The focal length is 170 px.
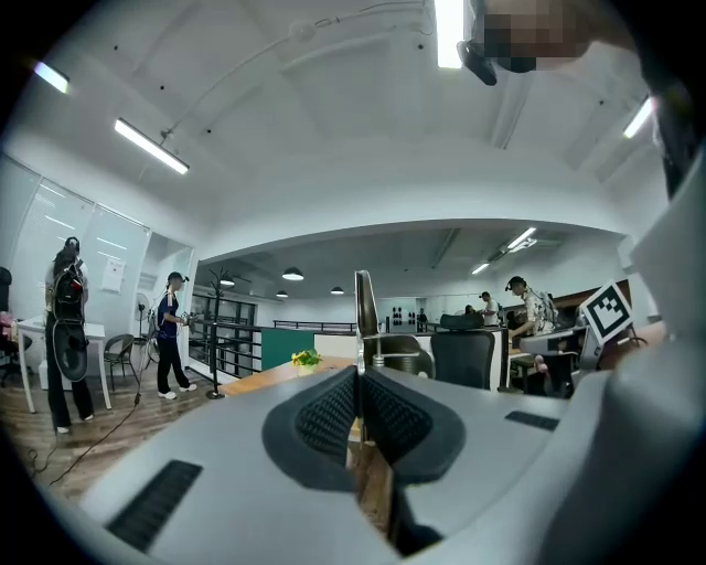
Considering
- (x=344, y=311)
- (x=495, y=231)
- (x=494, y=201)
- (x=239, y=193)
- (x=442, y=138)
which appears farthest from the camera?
(x=344, y=311)

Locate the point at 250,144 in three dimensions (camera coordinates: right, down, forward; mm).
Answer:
(-1671, -2264, 1980)

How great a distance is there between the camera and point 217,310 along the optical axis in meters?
1.816

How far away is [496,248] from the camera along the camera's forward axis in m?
4.062

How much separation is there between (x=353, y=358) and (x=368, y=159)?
97.89 inches

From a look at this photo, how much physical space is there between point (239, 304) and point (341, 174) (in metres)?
5.509

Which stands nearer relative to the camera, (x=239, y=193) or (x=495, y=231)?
(x=239, y=193)

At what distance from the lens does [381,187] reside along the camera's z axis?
185.9 centimetres

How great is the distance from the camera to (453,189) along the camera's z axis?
1.603 metres

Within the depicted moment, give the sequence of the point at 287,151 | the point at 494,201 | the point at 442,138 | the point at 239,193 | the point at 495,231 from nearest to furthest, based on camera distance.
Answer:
the point at 494,201 → the point at 442,138 → the point at 287,151 → the point at 239,193 → the point at 495,231

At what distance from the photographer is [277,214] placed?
2231 mm

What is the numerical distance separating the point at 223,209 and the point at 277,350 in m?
3.175

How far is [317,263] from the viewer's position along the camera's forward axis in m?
5.528

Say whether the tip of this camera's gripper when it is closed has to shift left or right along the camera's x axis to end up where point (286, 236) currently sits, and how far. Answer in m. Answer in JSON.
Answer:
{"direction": "left", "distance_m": 0.890}

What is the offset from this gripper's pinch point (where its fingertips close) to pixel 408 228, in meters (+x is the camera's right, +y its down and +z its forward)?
(0.614, -0.657, 1.660)

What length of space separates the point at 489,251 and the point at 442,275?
5.673 ft

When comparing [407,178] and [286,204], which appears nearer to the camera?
[407,178]

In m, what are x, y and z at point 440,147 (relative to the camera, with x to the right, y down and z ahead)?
(1.195, -1.856, 1.747)

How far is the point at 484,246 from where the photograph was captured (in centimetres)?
420.9

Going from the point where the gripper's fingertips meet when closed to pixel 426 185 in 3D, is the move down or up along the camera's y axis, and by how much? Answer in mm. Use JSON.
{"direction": "up", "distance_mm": 1192}

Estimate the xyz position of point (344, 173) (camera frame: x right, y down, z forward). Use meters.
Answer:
(-0.120, -1.507, 2.058)

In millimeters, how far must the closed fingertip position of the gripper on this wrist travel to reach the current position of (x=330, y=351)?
1550

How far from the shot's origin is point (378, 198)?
5.998ft

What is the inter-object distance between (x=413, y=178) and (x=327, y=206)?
3.713 ft

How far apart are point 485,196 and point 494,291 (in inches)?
189.82

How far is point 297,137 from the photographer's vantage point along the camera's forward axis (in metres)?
2.047

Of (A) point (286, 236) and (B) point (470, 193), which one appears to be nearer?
(B) point (470, 193)
